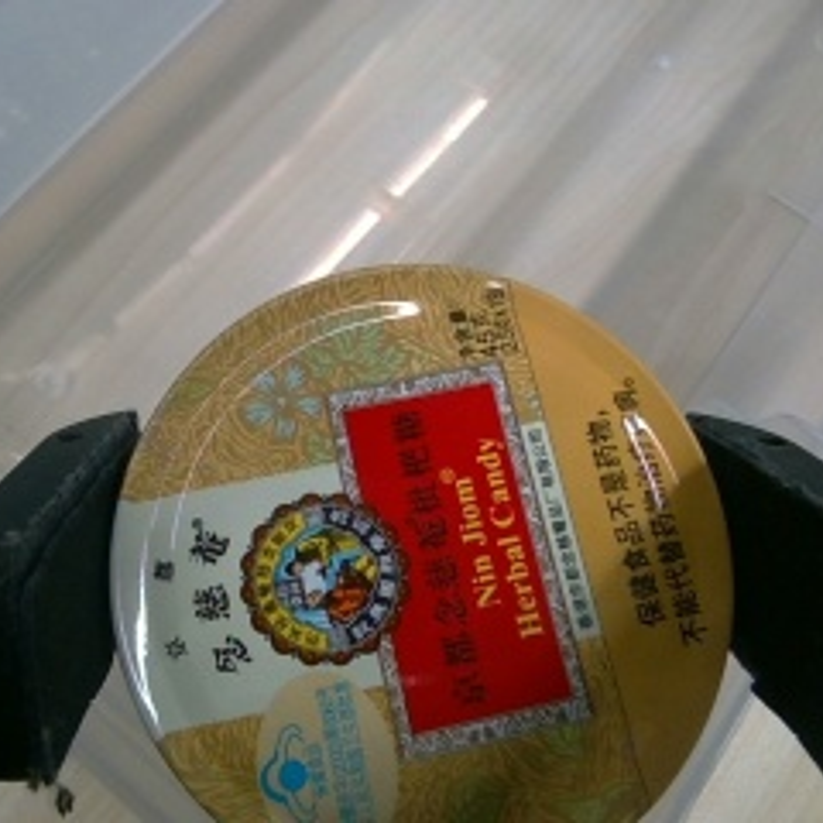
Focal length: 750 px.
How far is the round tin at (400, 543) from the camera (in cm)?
8.1
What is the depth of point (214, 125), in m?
0.239
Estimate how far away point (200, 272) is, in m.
0.226
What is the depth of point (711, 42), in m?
0.251
